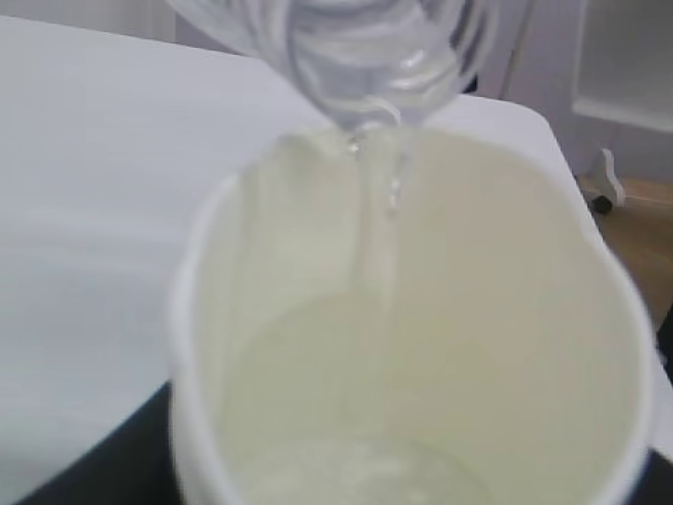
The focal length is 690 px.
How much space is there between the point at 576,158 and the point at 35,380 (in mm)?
1596

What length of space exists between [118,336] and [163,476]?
0.169 metres

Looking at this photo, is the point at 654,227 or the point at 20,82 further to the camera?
the point at 654,227

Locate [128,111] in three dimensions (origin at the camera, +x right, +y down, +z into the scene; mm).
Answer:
(-114, -78, 383)

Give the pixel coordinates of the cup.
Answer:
(523, 282)

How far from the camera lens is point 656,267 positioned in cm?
151.2

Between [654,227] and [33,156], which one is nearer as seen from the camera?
[33,156]

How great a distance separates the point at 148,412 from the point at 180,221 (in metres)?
0.214

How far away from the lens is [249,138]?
377 millimetres

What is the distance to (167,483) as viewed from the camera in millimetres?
85

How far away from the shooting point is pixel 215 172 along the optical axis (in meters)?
0.343

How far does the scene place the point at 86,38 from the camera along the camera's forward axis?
45.9 centimetres

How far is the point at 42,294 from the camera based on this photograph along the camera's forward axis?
0.841ft

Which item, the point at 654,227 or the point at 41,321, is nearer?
the point at 41,321

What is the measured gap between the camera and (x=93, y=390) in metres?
0.224

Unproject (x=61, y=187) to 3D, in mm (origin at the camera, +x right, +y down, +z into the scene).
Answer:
(-123, -29, 313)

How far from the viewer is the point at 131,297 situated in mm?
261

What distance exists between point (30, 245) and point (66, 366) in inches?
2.75
